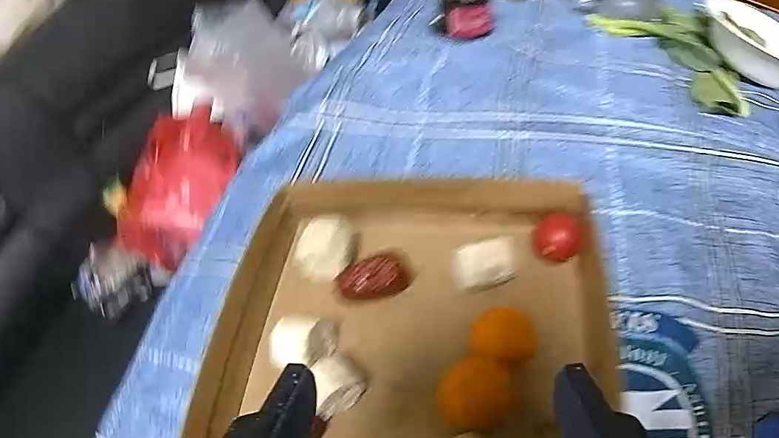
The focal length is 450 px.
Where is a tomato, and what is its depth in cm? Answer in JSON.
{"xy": [557, 236], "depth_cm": 26.5}
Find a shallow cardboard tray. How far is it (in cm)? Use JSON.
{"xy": [261, 286], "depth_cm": 27.1}
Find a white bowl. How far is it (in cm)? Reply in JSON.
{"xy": [762, 50], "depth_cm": 33.4}
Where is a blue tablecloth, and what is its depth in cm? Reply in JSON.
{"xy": [769, 213], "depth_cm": 29.0}
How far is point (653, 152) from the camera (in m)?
0.326
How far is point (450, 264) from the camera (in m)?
0.285
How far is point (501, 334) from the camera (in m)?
0.225
